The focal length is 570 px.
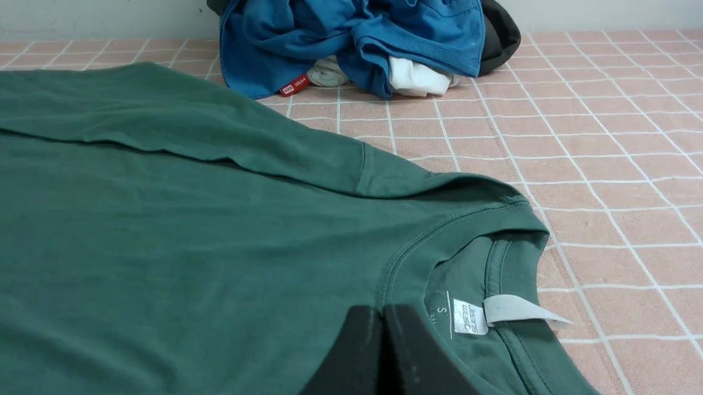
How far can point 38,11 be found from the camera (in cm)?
72.8

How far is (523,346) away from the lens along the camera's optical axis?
29.2 cm

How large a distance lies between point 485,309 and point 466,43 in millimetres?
336

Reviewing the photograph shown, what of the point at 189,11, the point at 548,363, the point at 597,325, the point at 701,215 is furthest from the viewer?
the point at 189,11

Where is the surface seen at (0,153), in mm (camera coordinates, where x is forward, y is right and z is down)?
(484, -290, -36)

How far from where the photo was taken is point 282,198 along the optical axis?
423 mm

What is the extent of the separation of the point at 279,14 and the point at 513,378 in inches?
15.68

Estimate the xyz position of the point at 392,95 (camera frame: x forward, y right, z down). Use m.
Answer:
(0.561, 0.040, -0.100)

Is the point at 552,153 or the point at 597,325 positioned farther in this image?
the point at 552,153

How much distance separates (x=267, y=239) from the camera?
380 millimetres

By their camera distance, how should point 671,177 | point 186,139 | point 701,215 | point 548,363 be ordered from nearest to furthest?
point 548,363 < point 701,215 < point 671,177 < point 186,139

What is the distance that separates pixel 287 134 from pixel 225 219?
113 millimetres

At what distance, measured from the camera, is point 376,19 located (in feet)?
1.818

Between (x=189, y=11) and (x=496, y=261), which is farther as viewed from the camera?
(x=189, y=11)

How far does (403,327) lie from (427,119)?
1.462 feet

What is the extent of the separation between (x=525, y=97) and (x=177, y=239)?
37.0 cm

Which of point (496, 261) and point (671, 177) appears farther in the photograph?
point (671, 177)

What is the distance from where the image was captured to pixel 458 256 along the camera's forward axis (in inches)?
13.94

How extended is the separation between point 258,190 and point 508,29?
1.146 feet

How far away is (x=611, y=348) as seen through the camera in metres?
0.298

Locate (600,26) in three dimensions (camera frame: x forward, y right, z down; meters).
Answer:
(0.747, 0.325, -0.223)

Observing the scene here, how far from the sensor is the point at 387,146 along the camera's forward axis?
19.28 inches

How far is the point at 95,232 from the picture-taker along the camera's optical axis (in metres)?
0.391
